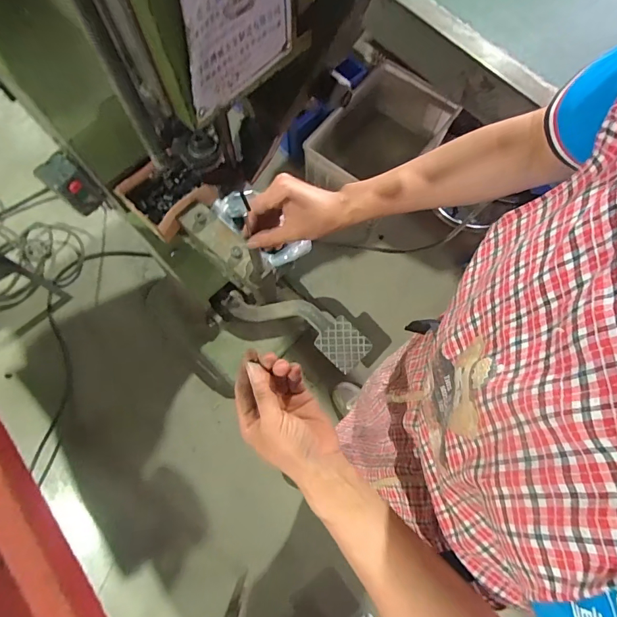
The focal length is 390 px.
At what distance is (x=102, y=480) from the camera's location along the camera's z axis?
1230 mm

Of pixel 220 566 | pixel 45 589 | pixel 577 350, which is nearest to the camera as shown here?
pixel 577 350

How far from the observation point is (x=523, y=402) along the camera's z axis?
0.206m

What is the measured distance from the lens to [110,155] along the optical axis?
0.538 meters

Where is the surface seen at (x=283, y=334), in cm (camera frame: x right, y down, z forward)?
(-8.6, 8.8, 132.6)

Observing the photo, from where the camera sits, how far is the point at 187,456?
4.298ft

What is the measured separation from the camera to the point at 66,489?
1272mm

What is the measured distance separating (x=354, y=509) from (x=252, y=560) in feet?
3.703

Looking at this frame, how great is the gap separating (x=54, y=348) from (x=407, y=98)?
1.645 metres

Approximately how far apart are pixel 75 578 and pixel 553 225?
2.272 feet

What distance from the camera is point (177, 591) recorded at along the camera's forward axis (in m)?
1.185

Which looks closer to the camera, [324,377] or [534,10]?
[534,10]

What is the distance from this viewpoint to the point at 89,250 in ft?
4.929

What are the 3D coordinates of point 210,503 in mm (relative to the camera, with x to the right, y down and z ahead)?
(-327, 648, 1295)

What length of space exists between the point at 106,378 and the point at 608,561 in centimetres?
145.7

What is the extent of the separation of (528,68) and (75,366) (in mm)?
1571

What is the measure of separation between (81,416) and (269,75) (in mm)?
1376

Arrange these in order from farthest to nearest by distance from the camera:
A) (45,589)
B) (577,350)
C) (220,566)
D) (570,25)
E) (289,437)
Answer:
(220,566) > (570,25) > (45,589) > (289,437) > (577,350)

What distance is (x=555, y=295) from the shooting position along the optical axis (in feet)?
0.726

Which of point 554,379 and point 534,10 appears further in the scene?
point 534,10

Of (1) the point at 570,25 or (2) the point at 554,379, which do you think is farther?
(1) the point at 570,25

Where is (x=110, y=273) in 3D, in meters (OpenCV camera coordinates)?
(-0.743, -0.130, 1.466)

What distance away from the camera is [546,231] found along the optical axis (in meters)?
0.249
